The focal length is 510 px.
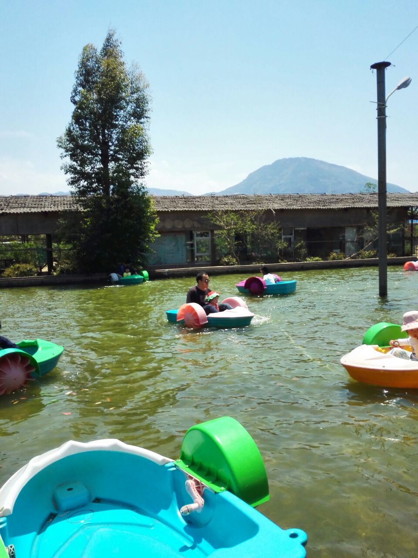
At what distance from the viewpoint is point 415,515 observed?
12.2 feet

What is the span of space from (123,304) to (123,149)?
11716mm

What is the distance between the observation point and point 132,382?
7.28 m

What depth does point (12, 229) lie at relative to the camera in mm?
26219

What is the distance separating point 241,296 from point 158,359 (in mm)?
7657

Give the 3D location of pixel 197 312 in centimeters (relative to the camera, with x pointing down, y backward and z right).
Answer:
(70, -1063, -25)

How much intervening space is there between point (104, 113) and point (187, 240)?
827 cm

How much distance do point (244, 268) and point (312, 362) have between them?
59.0ft

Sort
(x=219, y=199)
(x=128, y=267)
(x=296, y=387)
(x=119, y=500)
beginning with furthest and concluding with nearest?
(x=219, y=199), (x=128, y=267), (x=296, y=387), (x=119, y=500)

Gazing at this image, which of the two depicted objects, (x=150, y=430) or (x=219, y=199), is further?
(x=219, y=199)

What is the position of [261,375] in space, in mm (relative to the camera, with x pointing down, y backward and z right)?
(1380, -7371, 748)

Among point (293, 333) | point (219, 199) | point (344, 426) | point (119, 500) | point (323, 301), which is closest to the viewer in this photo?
point (119, 500)

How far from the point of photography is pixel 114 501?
147 inches

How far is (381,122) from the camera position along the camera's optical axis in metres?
13.8

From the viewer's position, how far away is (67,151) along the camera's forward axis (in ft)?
81.5

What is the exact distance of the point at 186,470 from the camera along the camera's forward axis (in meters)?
3.60

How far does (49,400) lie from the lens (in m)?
6.67

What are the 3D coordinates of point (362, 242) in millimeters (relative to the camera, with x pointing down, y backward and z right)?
(-2224, -31000, 9252)

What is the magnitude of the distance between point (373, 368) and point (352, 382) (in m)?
0.69

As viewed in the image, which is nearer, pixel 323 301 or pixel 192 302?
pixel 192 302

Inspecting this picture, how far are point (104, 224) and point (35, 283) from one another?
4.33m

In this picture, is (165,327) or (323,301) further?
(323,301)

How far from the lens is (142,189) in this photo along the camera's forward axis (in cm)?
2544
